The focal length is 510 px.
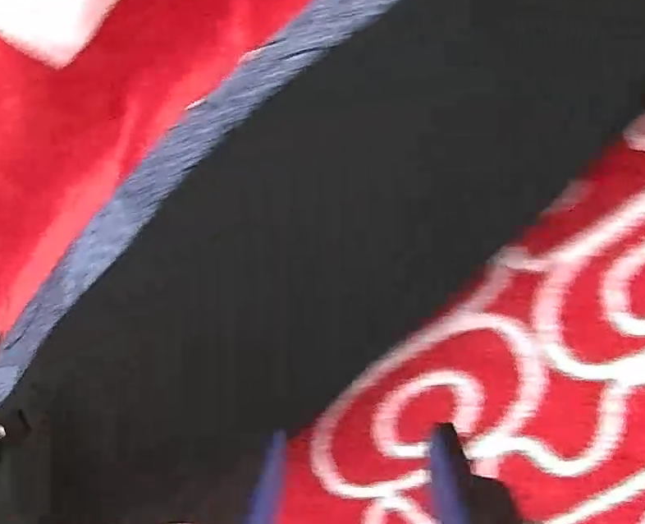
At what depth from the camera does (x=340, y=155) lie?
184 mm

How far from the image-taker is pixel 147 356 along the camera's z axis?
21.2 cm

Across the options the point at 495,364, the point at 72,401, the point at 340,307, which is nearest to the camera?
the point at 495,364

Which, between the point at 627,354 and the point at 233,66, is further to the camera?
the point at 233,66

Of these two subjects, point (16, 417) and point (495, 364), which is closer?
point (495, 364)

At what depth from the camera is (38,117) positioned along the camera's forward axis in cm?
28.3

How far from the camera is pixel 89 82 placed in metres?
0.281

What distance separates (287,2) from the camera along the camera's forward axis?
0.833 ft

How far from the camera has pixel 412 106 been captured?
173 millimetres

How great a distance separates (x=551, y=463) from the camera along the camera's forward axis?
4.65 inches

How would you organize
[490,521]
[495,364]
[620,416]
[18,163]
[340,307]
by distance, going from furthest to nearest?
1. [18,163]
2. [340,307]
3. [495,364]
4. [620,416]
5. [490,521]

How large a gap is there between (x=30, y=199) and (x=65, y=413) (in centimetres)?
17.3

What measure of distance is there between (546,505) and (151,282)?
0.604ft

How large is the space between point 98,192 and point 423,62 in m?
0.233

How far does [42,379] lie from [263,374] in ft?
0.553

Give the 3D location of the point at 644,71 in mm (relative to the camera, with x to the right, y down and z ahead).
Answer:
(99, -63, 128)

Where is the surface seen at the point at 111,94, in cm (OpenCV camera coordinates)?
(-13.6, -10.9, 29.5)

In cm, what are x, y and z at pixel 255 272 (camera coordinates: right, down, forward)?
(-2.5, 0.4, 19.1)

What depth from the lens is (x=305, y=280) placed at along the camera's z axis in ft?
0.586

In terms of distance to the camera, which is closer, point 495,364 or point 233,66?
point 495,364

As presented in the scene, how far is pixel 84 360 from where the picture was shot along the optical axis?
0.784ft

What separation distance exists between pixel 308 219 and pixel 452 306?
0.207 ft

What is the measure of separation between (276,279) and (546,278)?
95 millimetres
